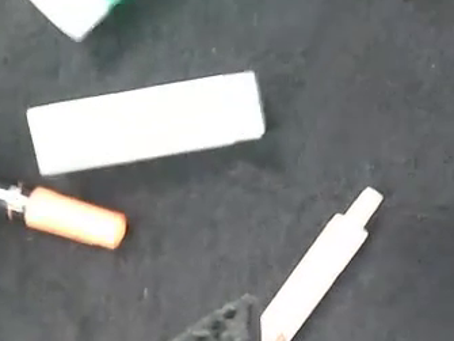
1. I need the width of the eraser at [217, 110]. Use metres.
Around 0.019 metres, I'd say.
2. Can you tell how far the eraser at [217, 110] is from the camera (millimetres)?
Maybe 165 millimetres.
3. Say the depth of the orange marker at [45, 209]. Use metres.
Maybe 0.169 metres.
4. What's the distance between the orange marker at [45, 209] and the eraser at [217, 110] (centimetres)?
Just about 5.4 centimetres.
